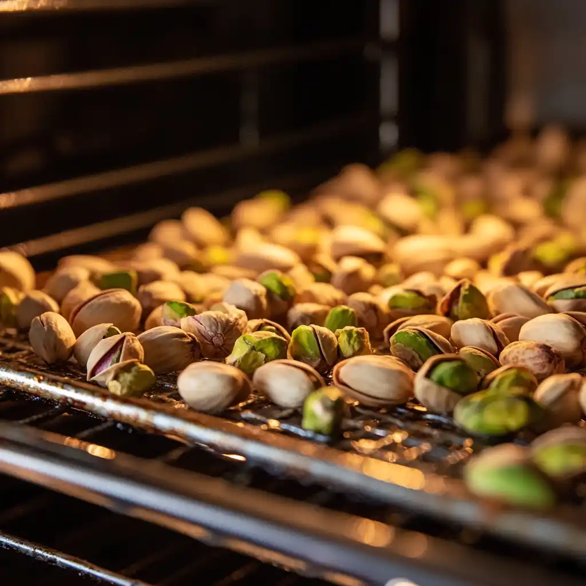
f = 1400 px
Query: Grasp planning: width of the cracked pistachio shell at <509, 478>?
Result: 0.5 in
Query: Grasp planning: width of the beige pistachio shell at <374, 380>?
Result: 0.5 in
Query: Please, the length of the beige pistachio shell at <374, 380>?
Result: 0.8 in
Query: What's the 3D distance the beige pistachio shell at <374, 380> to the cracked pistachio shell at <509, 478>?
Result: 2.9 in
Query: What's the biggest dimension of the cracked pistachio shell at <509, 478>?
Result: 0.7 in
